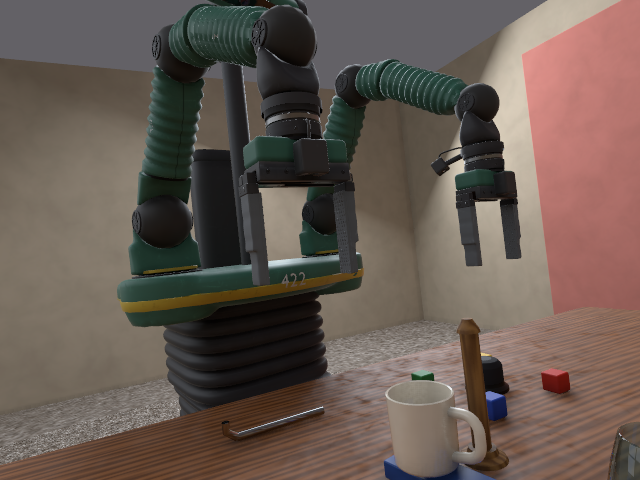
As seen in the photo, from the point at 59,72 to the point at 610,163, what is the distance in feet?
15.505

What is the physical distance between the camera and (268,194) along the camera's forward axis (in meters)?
4.527

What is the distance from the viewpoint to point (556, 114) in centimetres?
331.8

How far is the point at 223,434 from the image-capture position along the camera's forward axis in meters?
0.590

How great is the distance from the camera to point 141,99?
157.56 inches

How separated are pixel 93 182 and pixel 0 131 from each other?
810 millimetres

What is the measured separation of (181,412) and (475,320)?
165.41 inches

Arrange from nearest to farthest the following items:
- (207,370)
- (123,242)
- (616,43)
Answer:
(207,370) → (616,43) → (123,242)

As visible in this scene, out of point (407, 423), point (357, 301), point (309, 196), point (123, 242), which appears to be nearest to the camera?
point (407, 423)

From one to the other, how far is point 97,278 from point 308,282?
139.98 inches

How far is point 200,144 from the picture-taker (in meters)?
4.229

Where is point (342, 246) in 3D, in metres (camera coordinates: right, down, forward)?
(0.027, 0.008, 0.481)

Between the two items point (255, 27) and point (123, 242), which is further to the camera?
point (123, 242)

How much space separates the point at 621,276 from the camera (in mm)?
2991

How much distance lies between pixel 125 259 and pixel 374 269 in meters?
2.846

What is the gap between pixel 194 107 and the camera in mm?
708

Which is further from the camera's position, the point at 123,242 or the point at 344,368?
the point at 123,242

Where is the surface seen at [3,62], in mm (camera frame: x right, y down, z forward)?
(-2775, -1556, 3519)

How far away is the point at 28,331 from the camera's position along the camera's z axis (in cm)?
345.9

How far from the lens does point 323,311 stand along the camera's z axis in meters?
4.726

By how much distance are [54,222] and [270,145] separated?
12.948ft

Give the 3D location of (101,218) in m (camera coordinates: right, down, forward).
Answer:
(-2.052, -0.202, 3.769)

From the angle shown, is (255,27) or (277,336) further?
(277,336)
